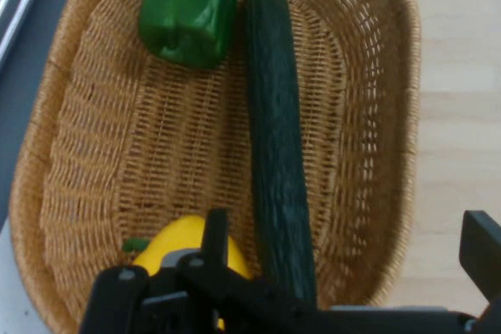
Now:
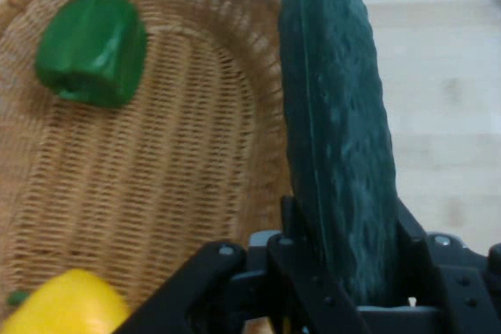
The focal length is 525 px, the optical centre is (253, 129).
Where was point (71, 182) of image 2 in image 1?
[168, 139]
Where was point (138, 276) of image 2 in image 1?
[240, 228]
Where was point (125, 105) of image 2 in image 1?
[217, 65]
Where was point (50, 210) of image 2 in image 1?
[151, 165]
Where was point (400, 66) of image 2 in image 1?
[488, 23]
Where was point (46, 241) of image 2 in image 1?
[148, 194]
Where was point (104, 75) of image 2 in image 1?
[206, 30]
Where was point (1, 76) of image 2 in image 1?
[100, 36]
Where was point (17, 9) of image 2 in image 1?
out of view
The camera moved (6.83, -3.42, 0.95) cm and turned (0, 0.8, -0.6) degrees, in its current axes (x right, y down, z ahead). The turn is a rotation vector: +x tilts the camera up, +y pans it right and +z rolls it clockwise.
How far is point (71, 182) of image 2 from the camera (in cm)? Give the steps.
Same point in image 1: (168, 139)
Lens distortion: small
With the camera's turn undone = (168, 139) rotated by (0, -0.8, 0.6) degrees = (160, 138)
Disparity in x = 160 - 71 = 89 px
Pixels from centre = 160 - 253 = -93 px
Depth = (focal length * move right - pixels from centre * move ahead) / disparity = (525 * 6.83 - (-93) * 0.95) / 89 = (3585.75 - (-88.35)) / 89 = 3674.1 / 89 = 41.3 cm
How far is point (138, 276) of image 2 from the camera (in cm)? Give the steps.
Same point in image 1: (240, 228)
Lens distortion: small
With the camera's turn undone = (240, 228) rotated by (0, -0.8, 0.6) degrees = (232, 228)
Disparity in x = 232 - 138 = 94 px
Pixels from centre = 232 - 253 = -21 px
Depth = (focal length * move right - pixels from centre * move ahead) / disparity = (525 * 6.83 - (-21) * 0.95) / 94 = (3585.75 - (-19.95)) / 94 = 3605.7 / 94 = 38.4 cm
